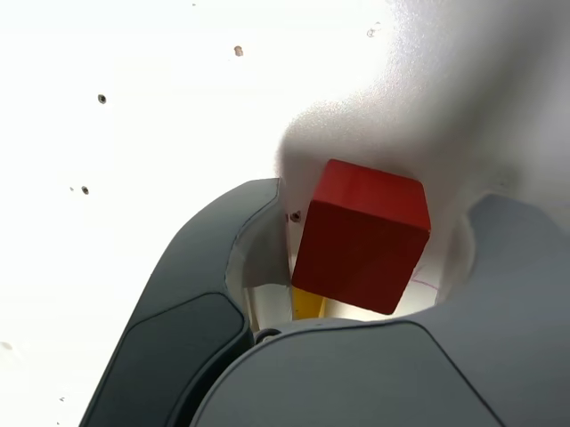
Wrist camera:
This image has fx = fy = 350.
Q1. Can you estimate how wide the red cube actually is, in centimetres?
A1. 3.8 centimetres

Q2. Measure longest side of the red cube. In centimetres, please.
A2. 5.4 centimetres

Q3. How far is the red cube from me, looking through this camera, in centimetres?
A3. 11.2 centimetres

